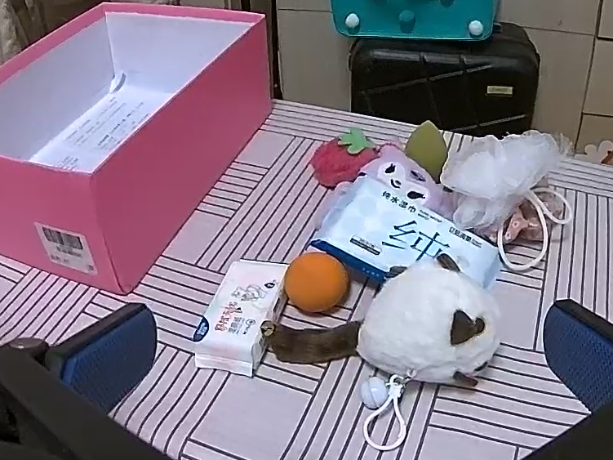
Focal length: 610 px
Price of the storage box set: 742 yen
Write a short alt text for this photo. A robot gripper reaches over a striped tabletop holding plush toys, wipe packs and an open pink box.
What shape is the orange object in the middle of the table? It is round, like a ball.
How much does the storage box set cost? 742 yen
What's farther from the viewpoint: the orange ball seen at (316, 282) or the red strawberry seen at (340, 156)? The red strawberry
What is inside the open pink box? A sheet of printed paper
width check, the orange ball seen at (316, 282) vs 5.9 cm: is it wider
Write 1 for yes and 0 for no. 0
